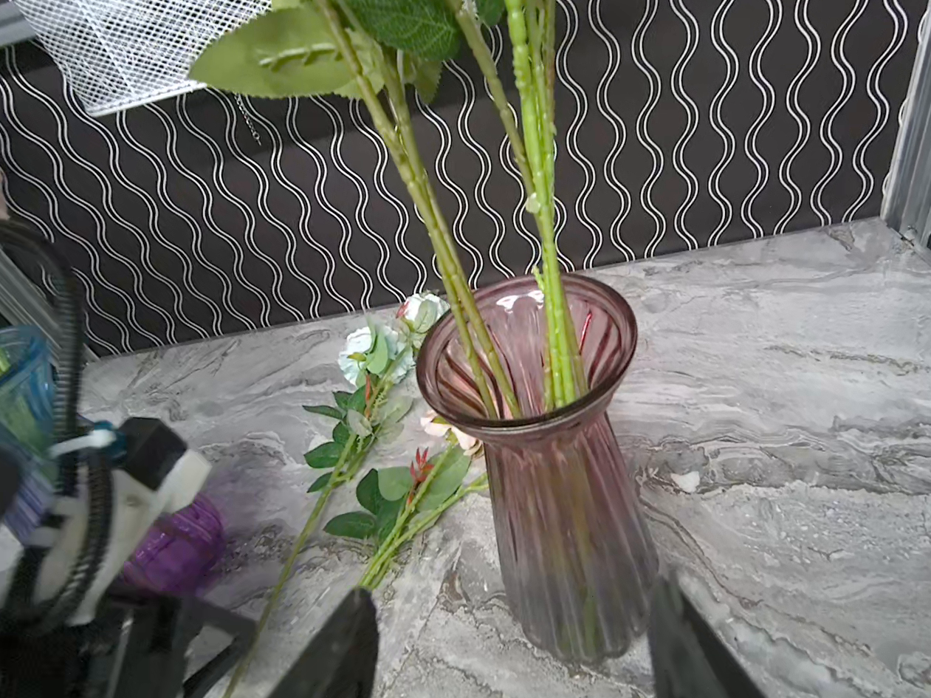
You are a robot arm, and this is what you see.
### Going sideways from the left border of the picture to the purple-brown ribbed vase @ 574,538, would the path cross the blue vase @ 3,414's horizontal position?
yes

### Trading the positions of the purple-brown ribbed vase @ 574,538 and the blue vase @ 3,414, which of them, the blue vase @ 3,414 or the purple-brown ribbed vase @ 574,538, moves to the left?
the purple-brown ribbed vase

